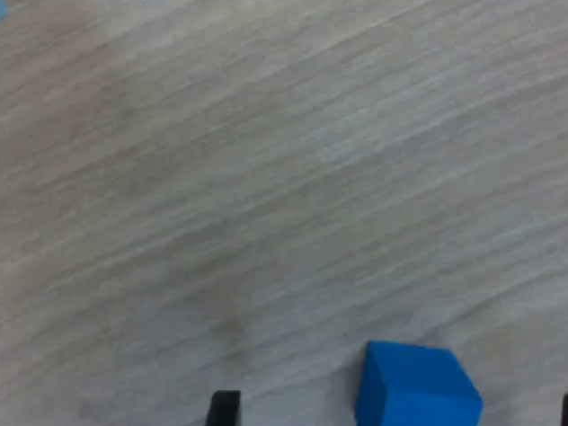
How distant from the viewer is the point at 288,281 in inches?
6.18

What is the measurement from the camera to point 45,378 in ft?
0.53

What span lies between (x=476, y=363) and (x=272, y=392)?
62 millimetres

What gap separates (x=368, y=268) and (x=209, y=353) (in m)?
0.05

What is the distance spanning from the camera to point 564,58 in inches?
5.66

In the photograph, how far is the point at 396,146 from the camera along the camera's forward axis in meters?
0.15

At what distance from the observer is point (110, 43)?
0.454ft

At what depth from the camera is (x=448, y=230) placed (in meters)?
0.15

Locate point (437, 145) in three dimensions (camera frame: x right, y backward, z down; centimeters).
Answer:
(4.1, -14.8, -1.8)

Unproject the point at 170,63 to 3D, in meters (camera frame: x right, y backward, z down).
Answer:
(-0.029, -0.140, -0.038)

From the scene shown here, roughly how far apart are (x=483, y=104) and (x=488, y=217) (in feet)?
0.10

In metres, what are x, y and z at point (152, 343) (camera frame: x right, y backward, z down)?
(-0.038, -0.160, 0.038)

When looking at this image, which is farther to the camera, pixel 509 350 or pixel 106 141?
pixel 509 350

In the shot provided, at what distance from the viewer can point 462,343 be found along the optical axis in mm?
164

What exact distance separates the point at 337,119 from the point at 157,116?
0.05 m

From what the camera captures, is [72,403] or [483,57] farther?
[72,403]

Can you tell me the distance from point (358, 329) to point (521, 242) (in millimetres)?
52

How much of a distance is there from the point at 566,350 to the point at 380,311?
58mm

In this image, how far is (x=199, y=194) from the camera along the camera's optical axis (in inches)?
5.88

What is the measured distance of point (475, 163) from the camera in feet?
0.49

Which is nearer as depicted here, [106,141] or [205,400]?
[106,141]
